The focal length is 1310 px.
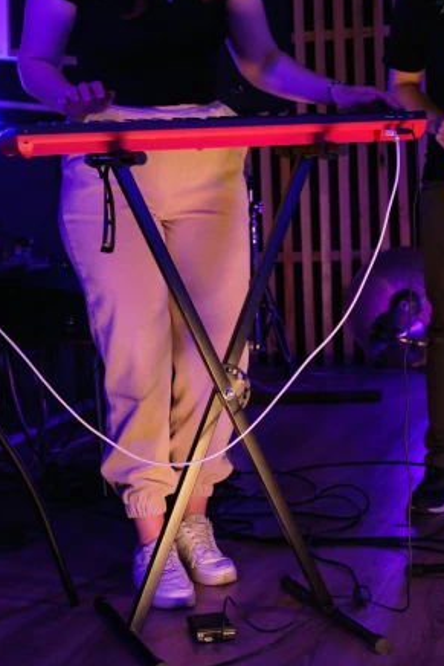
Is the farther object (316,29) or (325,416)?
(316,29)

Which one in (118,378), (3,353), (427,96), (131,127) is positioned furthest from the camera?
(3,353)

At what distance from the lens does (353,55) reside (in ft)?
23.7

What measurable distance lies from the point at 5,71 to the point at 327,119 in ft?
9.82

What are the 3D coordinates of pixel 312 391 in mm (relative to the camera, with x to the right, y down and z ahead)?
(421, 273, 6171)

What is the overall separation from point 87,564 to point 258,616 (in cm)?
68

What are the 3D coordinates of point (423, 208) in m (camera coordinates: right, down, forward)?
(0.59, -0.37, 3.86)

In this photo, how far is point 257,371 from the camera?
7.00 meters

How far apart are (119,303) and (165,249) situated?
0.29 metres

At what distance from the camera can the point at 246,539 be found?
12.3ft

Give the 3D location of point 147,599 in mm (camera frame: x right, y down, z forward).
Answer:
(-165, 586, 2948)

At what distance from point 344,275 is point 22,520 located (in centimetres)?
351

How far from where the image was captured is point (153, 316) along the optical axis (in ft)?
10.1

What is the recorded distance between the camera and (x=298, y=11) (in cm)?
715

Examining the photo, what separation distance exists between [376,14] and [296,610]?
4.61 metres

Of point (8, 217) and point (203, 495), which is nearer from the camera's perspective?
point (203, 495)

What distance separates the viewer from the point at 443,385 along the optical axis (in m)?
3.97

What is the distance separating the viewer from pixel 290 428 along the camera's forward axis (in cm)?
542

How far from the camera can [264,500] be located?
4.28 metres

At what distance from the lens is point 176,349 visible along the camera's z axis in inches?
128

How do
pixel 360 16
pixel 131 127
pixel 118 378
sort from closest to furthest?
pixel 131 127 < pixel 118 378 < pixel 360 16

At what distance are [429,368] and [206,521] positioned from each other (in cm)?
96

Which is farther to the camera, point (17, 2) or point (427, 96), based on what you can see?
point (17, 2)
